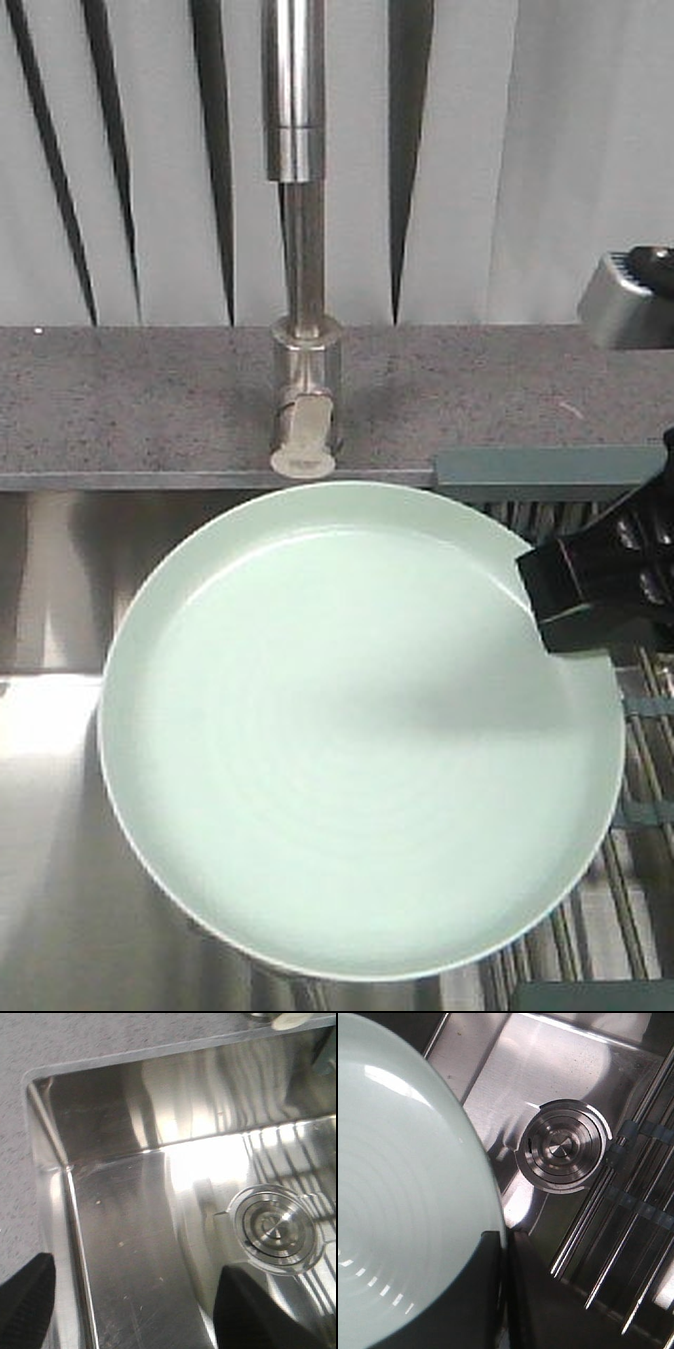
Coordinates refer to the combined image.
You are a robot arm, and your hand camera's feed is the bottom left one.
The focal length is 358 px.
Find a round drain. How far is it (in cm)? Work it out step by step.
Position in the image: (273, 1227)
Edge pixels: (243, 1247), (307, 1212)
Apparent span = √((307 - 243)² + (1247 - 1212)²) = 73 px
True span ≈ 11.5 cm
Distance from the camera = focal length × true span / apparent span = 358 × 11.5 / 73 = 56.4 cm
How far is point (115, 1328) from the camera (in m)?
0.465
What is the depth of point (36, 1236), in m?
0.296
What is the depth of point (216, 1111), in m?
0.526
